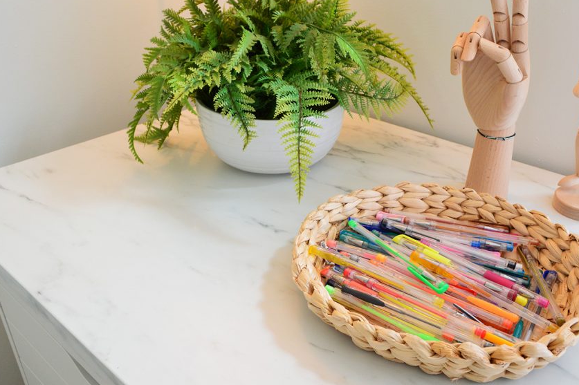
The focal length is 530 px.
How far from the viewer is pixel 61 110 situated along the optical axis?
1.05 m

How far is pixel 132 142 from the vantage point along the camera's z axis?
30.1 inches

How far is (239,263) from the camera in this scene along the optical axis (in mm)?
640

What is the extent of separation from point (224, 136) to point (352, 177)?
0.67ft

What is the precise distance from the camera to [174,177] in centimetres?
82

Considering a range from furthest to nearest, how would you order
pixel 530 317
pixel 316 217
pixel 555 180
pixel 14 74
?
pixel 14 74
pixel 555 180
pixel 316 217
pixel 530 317

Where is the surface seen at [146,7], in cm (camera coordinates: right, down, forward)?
(-29, -38, 111)

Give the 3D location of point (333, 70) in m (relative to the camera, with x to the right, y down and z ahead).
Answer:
(0.06, -0.17, 0.72)

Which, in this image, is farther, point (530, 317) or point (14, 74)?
point (14, 74)

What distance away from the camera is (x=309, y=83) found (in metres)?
0.68

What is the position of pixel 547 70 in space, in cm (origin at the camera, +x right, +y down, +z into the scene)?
(38, -18, 77)

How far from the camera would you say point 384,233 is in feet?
2.14

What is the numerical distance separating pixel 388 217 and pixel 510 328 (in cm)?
20

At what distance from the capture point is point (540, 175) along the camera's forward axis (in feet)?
2.63

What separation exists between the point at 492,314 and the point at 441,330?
57 millimetres

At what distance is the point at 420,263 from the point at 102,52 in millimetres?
789

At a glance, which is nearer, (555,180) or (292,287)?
(292,287)

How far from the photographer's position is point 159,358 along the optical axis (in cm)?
52

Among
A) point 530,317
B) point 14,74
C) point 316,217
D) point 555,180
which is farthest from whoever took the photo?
point 14,74

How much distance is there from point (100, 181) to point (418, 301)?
20.5 inches

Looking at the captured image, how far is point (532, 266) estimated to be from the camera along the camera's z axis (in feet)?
1.91

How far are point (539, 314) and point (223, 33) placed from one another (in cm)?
54
